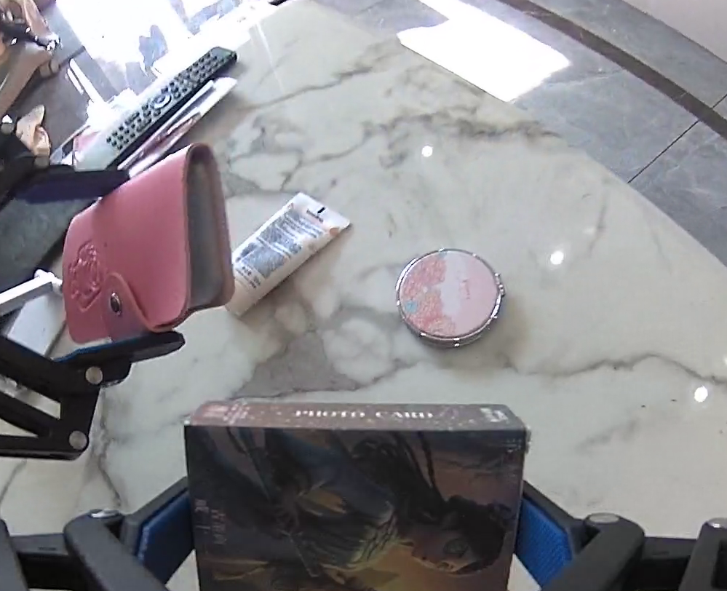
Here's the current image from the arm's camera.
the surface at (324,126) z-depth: 43.0 cm
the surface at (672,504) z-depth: 25.9 cm
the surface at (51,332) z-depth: 37.6 cm
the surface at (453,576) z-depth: 10.1 cm
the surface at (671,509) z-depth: 25.7 cm
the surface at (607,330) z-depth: 31.5 cm
